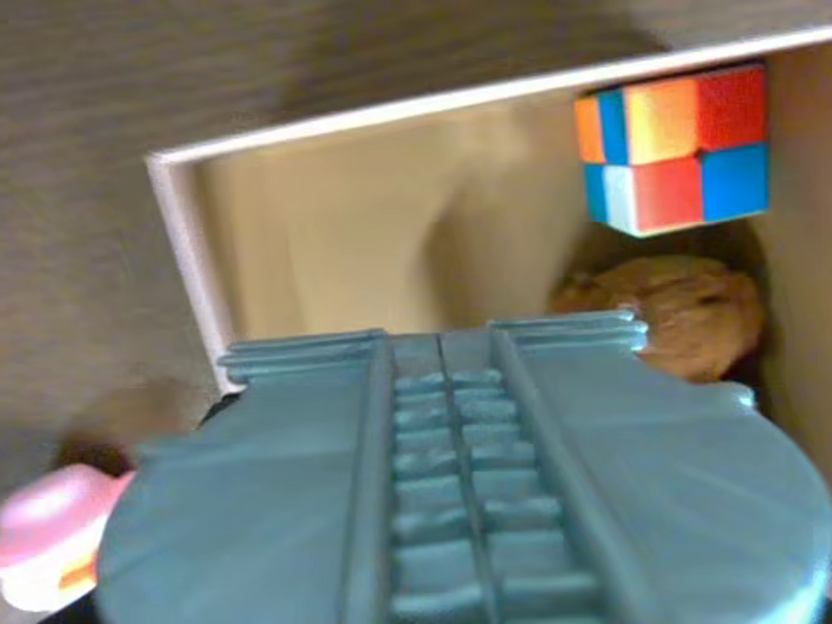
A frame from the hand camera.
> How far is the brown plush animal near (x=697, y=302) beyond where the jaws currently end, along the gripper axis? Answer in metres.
About 0.109 m
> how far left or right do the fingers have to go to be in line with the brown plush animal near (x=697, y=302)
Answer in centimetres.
8.7 cm right
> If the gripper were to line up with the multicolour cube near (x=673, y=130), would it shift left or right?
Right
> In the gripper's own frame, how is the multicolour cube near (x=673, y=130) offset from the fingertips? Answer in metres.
0.074 m right, 0.044 m up, 0.126 m forward
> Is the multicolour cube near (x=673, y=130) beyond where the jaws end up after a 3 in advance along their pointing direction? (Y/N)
Y
